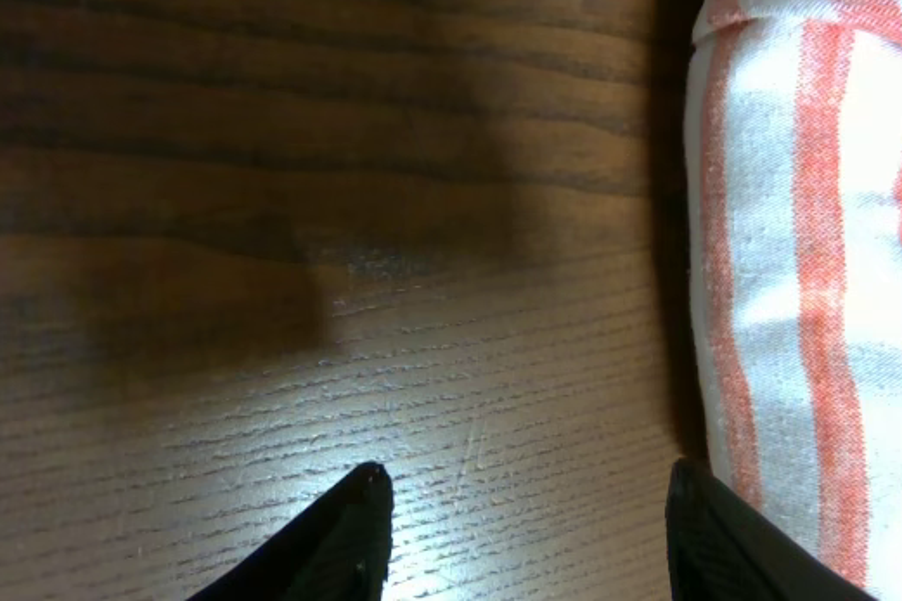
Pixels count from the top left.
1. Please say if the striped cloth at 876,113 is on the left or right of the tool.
Right.
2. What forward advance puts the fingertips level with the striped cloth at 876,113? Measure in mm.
63mm.
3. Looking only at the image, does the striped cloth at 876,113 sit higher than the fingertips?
Yes.
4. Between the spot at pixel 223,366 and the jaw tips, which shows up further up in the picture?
The spot at pixel 223,366.
